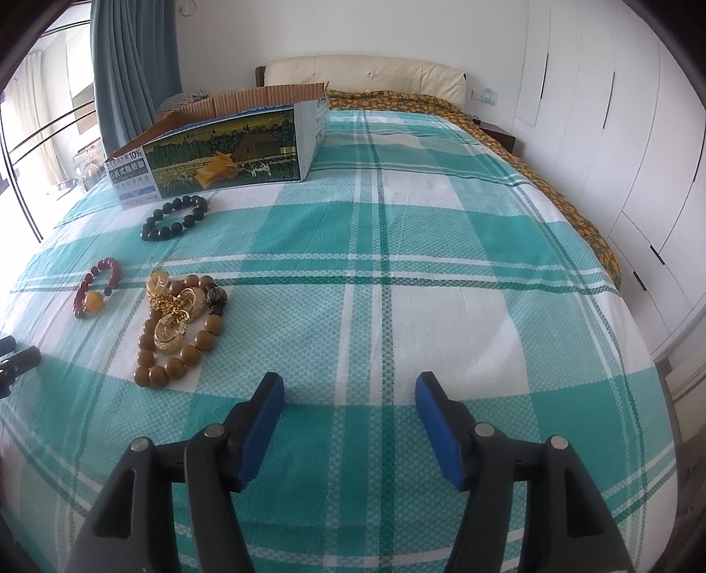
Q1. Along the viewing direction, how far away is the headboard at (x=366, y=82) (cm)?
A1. Its depth is about 157.5 cm.

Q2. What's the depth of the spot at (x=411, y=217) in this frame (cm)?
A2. I'd say 21.4 cm.

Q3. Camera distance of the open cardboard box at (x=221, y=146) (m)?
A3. The camera is 0.218 m from the open cardboard box at (x=221, y=146).

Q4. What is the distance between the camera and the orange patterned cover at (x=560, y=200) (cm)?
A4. Depth: 86.5 cm.

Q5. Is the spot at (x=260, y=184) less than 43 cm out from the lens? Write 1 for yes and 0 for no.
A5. 1

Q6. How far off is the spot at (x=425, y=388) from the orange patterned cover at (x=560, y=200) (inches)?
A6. Close to 50.9 in.

